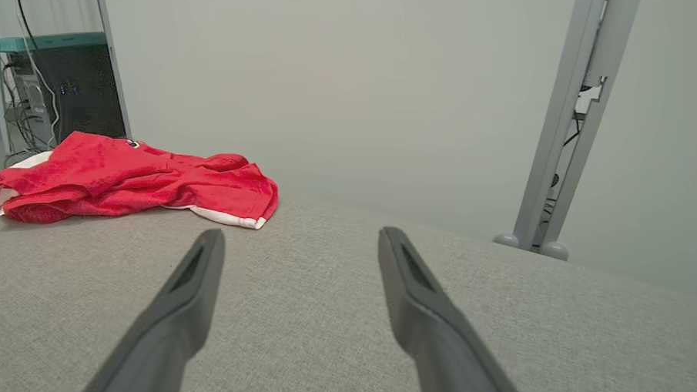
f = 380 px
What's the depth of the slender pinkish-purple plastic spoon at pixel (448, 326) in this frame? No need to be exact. Not in the image.
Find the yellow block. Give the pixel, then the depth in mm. Not in the image.
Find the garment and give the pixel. (132, 187)
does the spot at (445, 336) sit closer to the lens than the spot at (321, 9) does Yes.
